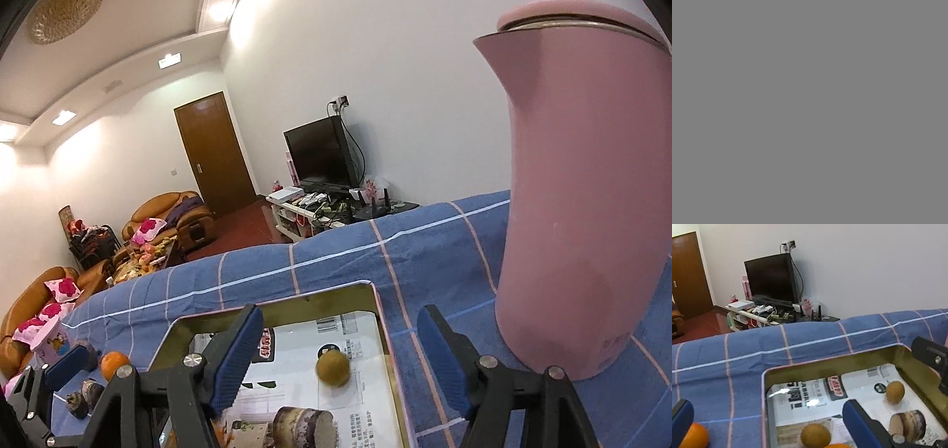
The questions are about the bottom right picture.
What depth does the camera see point 806,394 at (inches)? Reply in plain English. 8.6 inches from the camera.
how far is the cut stub at 908,425 from the brown fruit at 815,437 in real life
[inches] Reply in plain English. Straight line: 3.6 inches.
Find the distance between the tin at 765,413 and the camera. [inches] Reply in plain English. The depth is 5.9 inches.
In terms of distance from the camera, by what margin does the bench at 720,361 exceed the orange at 695,437 (inches)? Reply in plain English. 4.0 inches more distance.
Measure the straight-line distance from the bench at 720,361 to the tin at 765,413. [inches] Reply in plain English. 5.2 inches or so.
Is the distance from the camera to the cut stub at 908,425 smaller than the distance from the camera to point 777,318? (yes/no) yes
Who's closer to the camera, point 720,318 or the brown fruit at 815,437? Reply in plain English. The brown fruit at 815,437 is nearer.
Camera distance of point 739,231 (inches)? Reply in plain English. Estimated at 79.4 inches.
